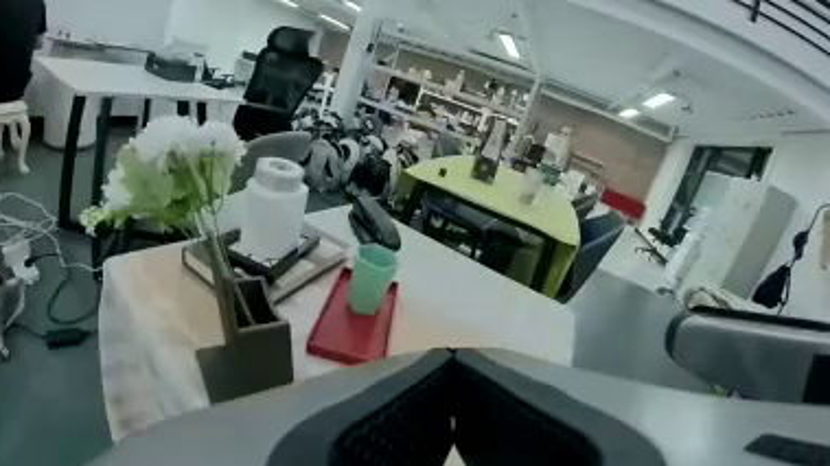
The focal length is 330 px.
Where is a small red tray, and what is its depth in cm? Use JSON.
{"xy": [349, 338], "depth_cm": 41.3}
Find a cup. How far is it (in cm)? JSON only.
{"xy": [373, 268], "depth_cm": 44.3}
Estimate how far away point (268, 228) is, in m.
0.430
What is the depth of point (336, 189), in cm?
256.4
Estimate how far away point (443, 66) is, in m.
3.775
